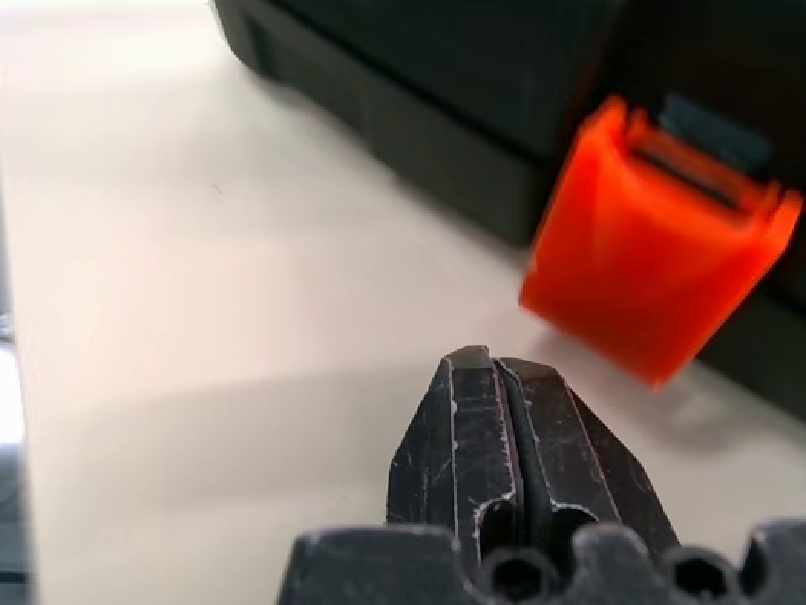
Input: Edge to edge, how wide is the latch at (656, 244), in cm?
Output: 2.9 cm
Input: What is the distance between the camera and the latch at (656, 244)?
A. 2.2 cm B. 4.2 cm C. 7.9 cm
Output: C
